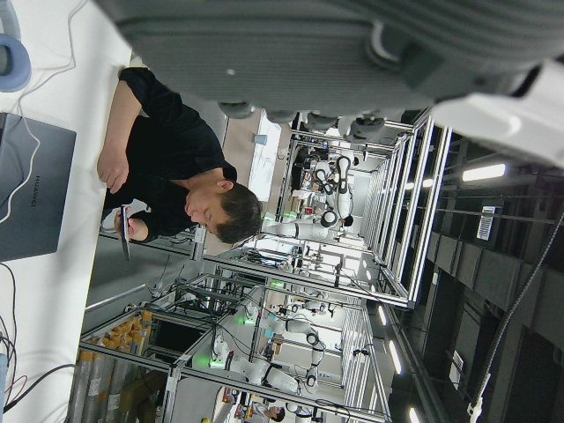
### Relative to the camera, is the surface at column 60, row 388 farther off than the surface at column 158, row 193? Return a boolean.
False

### Could you estimate how far the surface at column 43, row 342 is from the camera? (in cm) Tell me briefly.
About 98.7cm.

### What is the distance between the camera and the surface at column 159, row 184? (in cm) Tell me briefly.
The depth is 122.0cm.

